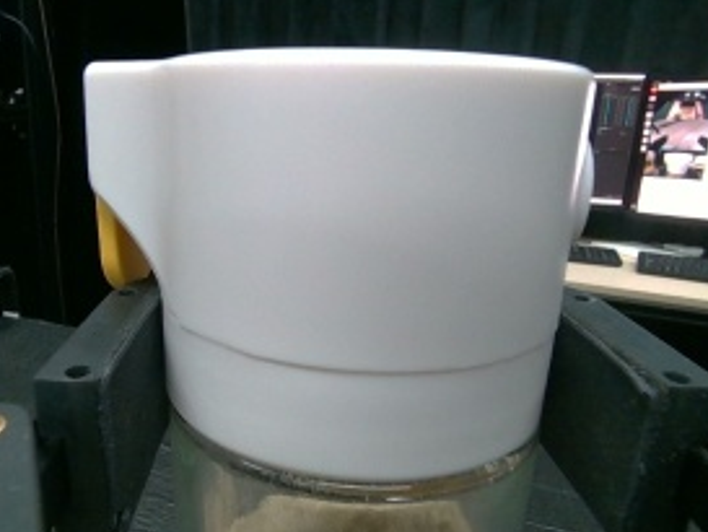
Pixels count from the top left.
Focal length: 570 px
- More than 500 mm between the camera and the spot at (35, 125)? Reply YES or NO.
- YES
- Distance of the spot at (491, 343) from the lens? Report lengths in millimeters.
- Maybe 73 mm.
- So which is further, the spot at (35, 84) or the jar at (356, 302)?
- The more distant is the spot at (35, 84).
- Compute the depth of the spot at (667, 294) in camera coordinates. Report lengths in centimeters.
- About 135.0 cm from the camera.
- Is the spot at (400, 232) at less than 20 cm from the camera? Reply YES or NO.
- YES
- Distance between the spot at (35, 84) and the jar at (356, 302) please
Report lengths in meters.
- 1.262 m
